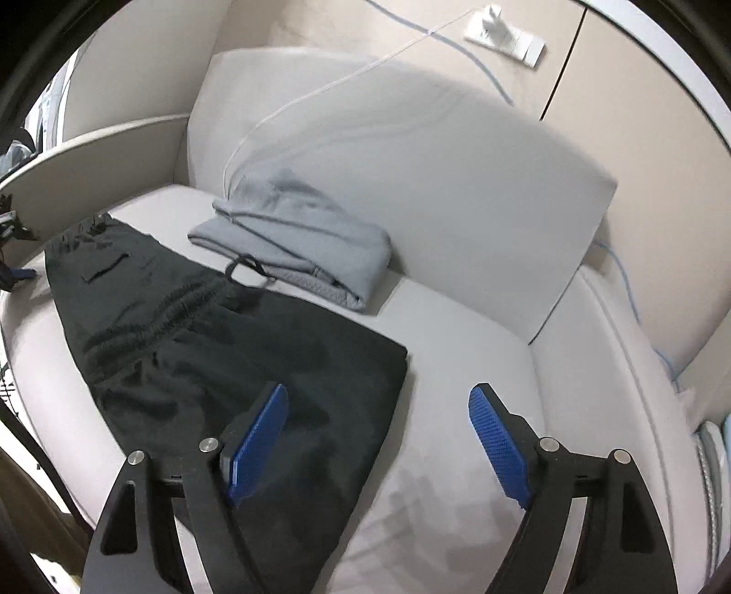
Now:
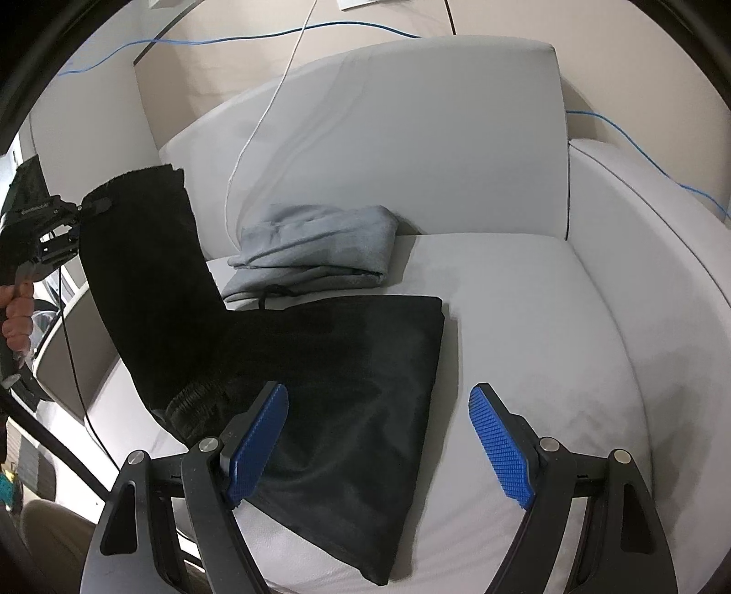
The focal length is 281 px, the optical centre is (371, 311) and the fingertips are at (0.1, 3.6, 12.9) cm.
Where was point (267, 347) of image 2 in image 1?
[223, 320]
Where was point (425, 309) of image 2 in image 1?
[393, 354]
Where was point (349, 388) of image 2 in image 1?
[297, 405]
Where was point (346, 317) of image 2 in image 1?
[313, 327]
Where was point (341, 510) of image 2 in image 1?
[266, 538]
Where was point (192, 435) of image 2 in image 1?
[103, 386]
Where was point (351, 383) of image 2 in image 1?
[301, 400]
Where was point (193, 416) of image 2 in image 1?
[111, 364]
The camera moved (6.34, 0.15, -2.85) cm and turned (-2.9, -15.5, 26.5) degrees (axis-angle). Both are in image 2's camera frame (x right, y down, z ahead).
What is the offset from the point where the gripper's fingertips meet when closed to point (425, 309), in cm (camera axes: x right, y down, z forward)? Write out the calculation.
Same point in image 1: (393, 354)
Lens distortion: small
With the camera's turn undone = (393, 354) rotated by (2.9, 15.5, -26.5) degrees = (485, 309)
Parallax in x = 485 − 425 = 60 px
Pixels from centre = 485 − 371 = 114 px
Depth = (focal length × move right − pixels from centre × move ahead) / parallax = (281 × 6.34 − 114 × (-2.85)) / 60 = (1781.54 − (-324.9)) / 60 = 2106.44 / 60 = 35.1 cm
Right of the camera ≈ 6.9 cm
Down from the camera ≈ -0.3 cm
Offset = (right, down, depth) − fingertips = (6.9, -0.3, 35.1) − (0.1, 3.6, 12.9) = (6.8, -3.9, 22.2) cm
Between the fingers? no
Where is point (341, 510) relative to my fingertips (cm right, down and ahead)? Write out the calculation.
Same point in image 1: (266, 538)
Lens distortion: noticeable, but triangulation still works here
With the camera's turn undone = (266, 538) rotated by (2.9, 15.5, -26.5) degrees = (447, 518)
Parallax in x = 447 − 341 = 106 px
Pixels from centre = 447 − 371 = 76 px
Depth = (focal length × move right − pixels from centre × move ahead) / parallax = (281 × 6.34 − 76 × (-2.85)) / 106 = (1781.54 − (-216.6)) / 106 = 1998.14 / 106 = 18.9 cm
Right of the camera ≈ -2.5 cm
Down from the camera ≈ 16.4 cm
Offset = (right, down, depth) − fingertips = (-2.5, 16.4, 18.9) − (0.1, 3.6, 12.9) = (-2.6, 12.8, 6.0) cm
Between the fingers? no
